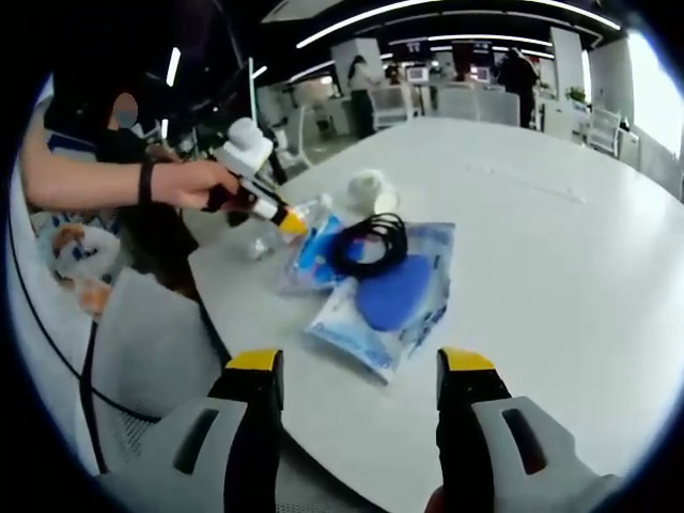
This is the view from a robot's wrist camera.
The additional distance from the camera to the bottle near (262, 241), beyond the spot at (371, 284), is 0.15 m.
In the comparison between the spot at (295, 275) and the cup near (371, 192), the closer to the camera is the spot at (295, 275).
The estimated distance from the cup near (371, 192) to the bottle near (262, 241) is 0.23 m.
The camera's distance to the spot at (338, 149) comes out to 3.30 m.
